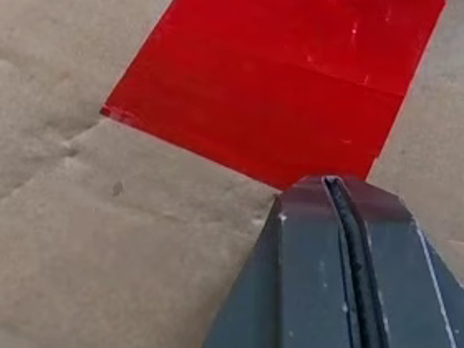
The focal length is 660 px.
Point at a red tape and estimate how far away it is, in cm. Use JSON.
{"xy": [275, 70], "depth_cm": 11.8}
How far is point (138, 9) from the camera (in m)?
0.120
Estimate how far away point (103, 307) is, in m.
0.093
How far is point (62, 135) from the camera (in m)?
0.107
